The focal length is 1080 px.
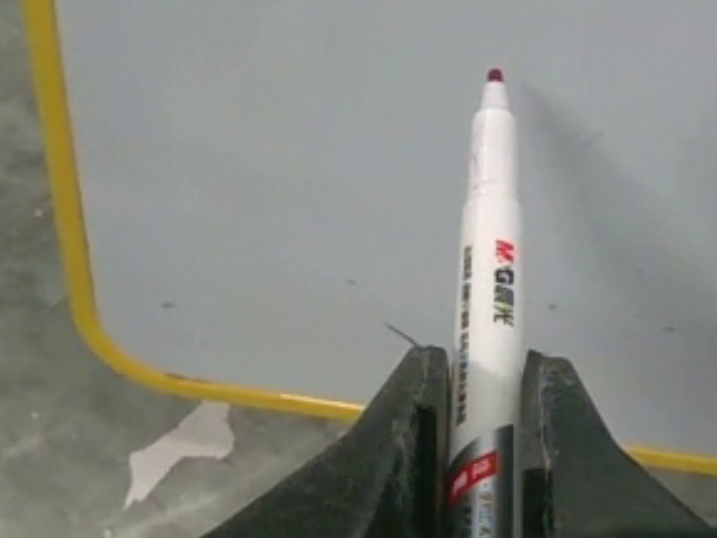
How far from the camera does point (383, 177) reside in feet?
0.753

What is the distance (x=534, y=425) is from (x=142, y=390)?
204 mm

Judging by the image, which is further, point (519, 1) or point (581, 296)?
point (581, 296)

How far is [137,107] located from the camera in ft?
0.752

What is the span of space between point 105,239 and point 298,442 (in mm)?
84

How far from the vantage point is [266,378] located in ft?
0.917

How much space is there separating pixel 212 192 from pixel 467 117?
2.38 inches

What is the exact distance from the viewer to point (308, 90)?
0.717 ft

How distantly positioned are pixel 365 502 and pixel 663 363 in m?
0.171

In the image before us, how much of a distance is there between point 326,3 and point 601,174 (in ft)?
0.213

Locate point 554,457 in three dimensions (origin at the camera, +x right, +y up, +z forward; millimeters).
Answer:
(19, -19, 105)

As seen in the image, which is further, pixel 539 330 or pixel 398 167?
pixel 539 330

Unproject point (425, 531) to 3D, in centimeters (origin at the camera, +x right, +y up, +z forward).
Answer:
(0.8, -3.1, 12.7)

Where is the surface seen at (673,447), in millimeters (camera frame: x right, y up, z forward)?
(82, -47, 273)

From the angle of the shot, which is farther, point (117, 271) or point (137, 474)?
point (137, 474)

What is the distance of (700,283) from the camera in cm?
23.4

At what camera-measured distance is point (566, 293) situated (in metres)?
0.243

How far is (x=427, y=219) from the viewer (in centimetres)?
23.5

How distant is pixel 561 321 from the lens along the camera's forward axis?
24.9cm

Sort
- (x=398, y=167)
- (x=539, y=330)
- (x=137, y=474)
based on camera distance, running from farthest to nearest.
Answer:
1. (x=137, y=474)
2. (x=539, y=330)
3. (x=398, y=167)

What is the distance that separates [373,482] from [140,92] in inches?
5.61

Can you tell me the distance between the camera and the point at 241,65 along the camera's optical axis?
0.712 ft

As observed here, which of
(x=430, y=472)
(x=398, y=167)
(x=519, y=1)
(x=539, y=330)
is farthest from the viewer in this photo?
(x=539, y=330)
